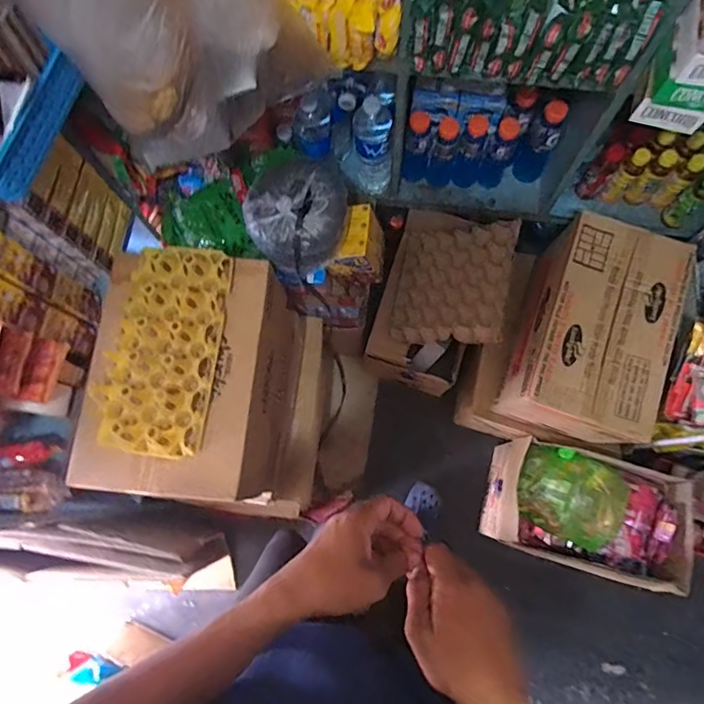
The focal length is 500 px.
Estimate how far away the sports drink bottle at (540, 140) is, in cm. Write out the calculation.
Edge pixels: (562, 98), (518, 181)
Physical span ≈ 19.4 cm
Apparent span = √((562 − 518)² + (181 − 98)²) = 94 px
Depth = focal length × physical span ÷ apparent span = 500 × 19.4 ÷ 94 = 103.2 cm
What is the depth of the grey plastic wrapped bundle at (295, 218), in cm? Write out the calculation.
Edge pixels: (298, 156), (299, 280)
Physical span ≈ 22.4 cm
Apparent span = √((299 − 298)² + (280 − 156)²) = 124 px
Depth = focal length × physical span ÷ apparent span = 500 × 22.4 ÷ 124 = 90.3 cm
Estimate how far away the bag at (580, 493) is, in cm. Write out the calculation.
Edge pixels: (518, 477), (623, 519)
Physical span ≈ 24.1 cm
Apparent span = √((623 − 518)² + (519 − 477)²) = 113 px
Depth = focal length × physical span ÷ apparent span = 500 × 24.1 ÷ 113 = 106.6 cm
